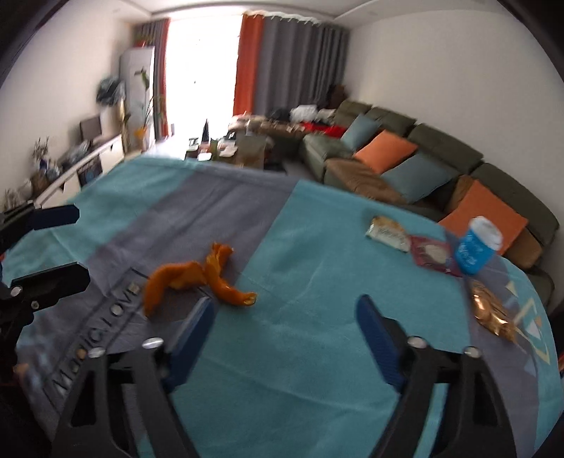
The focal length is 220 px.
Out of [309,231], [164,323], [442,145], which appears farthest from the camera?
[442,145]

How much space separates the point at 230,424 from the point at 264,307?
0.09m

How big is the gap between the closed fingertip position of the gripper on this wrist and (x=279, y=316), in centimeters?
3.6

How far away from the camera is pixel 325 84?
9.297 feet

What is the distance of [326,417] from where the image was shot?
0.10 meters

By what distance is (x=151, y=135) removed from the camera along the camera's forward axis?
2587mm

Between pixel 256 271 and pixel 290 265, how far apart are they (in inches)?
1.33

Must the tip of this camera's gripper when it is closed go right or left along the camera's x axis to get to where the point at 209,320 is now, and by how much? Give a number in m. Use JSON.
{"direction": "left", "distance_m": 0.037}

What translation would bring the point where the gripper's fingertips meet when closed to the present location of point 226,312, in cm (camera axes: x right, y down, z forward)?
(-4.5, 1.5, 2.7)

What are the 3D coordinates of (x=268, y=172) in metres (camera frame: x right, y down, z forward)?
(-0.025, -0.118, 0.339)

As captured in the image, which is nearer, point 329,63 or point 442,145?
point 442,145

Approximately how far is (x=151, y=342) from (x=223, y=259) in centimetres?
12.6

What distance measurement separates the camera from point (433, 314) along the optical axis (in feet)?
0.56

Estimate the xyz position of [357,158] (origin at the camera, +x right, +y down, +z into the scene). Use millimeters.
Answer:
(620, -726, 1645)

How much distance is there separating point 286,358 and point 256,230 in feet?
0.47

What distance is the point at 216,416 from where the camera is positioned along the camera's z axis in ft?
0.31

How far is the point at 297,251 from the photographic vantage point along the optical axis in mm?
221

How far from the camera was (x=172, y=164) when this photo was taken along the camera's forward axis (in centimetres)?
33.2

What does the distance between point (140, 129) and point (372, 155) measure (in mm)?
3066

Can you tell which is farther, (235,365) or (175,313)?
(175,313)

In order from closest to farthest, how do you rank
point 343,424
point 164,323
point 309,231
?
point 343,424 → point 164,323 → point 309,231

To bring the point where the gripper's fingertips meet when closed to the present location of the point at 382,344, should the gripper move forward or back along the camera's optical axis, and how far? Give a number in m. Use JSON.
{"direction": "back", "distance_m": 0.057}

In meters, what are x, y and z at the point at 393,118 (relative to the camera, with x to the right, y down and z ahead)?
(1.031, -1.193, 1.596)

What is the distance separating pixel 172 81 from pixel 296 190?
3948 mm

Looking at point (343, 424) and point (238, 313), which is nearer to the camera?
point (343, 424)

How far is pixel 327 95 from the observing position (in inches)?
112.90

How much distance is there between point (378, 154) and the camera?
1.50m
